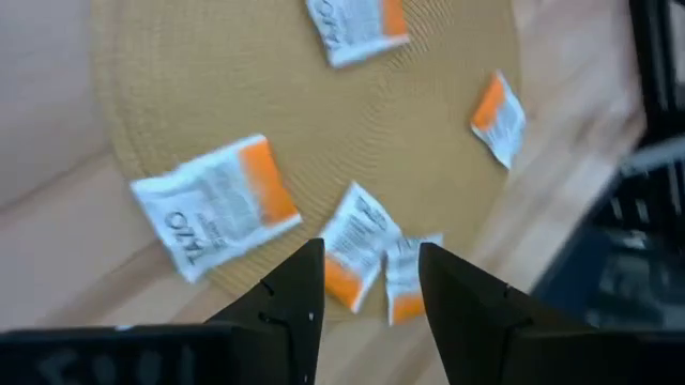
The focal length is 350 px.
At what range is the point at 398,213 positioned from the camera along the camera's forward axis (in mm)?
288

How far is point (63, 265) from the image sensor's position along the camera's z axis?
174 millimetres

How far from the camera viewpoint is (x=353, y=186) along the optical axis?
0.259 m

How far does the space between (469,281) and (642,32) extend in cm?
61.7

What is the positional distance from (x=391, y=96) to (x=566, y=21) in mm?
285

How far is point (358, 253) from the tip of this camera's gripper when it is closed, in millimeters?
155

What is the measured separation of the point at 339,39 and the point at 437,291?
0.201m

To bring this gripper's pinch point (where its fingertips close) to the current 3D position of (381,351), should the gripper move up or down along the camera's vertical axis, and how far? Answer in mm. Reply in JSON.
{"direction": "down", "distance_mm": 115}

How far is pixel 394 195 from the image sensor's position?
0.283 m

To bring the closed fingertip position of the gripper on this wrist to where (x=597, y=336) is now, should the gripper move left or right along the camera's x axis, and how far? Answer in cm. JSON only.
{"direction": "right", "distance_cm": 2.1}

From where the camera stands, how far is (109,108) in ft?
0.580

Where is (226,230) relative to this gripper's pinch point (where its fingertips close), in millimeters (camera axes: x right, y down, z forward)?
(-82, 2, 99)

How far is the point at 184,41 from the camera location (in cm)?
19.1

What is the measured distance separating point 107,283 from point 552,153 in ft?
1.469

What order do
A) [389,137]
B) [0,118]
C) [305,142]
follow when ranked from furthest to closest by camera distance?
[389,137]
[305,142]
[0,118]

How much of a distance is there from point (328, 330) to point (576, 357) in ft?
0.783

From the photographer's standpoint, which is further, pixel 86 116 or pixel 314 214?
pixel 314 214

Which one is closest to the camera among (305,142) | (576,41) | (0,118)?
(0,118)

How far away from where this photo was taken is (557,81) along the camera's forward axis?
1.312ft

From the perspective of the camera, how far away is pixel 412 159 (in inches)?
11.36

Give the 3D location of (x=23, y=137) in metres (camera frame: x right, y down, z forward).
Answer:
(-0.152, -0.028, 0.161)

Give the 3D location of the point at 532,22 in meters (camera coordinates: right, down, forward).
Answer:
(0.198, -0.183, 0.363)

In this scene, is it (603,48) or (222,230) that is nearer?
(222,230)

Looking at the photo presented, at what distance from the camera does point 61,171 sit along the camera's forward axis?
17.0 cm

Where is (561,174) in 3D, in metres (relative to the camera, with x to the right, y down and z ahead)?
(0.267, -0.026, 0.425)

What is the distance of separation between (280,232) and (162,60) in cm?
12.2

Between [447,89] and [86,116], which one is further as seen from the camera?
[447,89]
